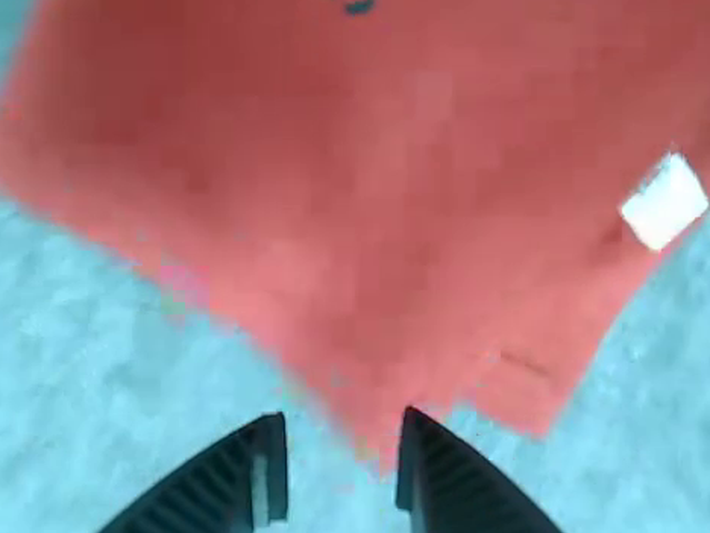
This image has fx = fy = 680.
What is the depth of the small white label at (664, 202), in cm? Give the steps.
Real size ≈ 1.6 cm
Opposite edges: (643, 181), (687, 225)
Apparent size = √((687 - 643)² + (225 - 181)²) = 62 px
Depth = focal length × real size / apparent size = 680 × 1.6 / 62 = 17.5 cm
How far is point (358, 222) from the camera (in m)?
0.174
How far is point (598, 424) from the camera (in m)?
0.196
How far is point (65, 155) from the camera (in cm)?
16.8
